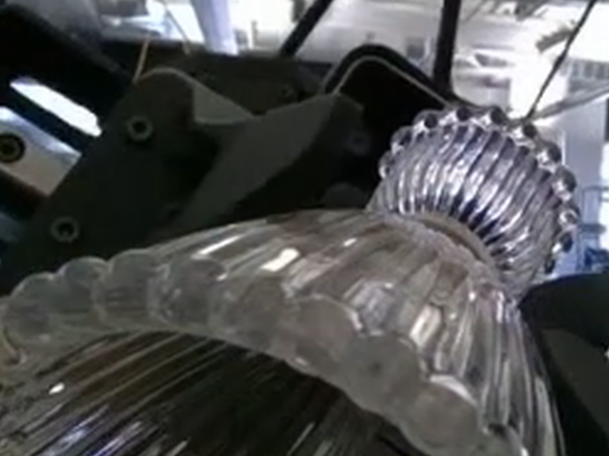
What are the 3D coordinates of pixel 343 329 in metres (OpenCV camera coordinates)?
(0.004, 0.009, 0.075)

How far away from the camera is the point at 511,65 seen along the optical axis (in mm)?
5463

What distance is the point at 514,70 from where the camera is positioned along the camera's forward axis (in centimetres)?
546.6

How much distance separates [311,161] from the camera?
0.520ft

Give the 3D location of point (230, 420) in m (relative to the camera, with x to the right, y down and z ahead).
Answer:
(-0.010, 0.029, 0.122)

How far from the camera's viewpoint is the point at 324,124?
161 mm

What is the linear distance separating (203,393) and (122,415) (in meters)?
0.012

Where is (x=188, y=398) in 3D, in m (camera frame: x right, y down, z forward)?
(-0.016, 0.025, 0.121)

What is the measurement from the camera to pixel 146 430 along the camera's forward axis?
0.120 metres

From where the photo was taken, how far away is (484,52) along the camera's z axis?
5474mm

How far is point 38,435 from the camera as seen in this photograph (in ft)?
0.385

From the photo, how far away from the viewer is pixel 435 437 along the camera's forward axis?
7.1 centimetres

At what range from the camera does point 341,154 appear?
0.161 m
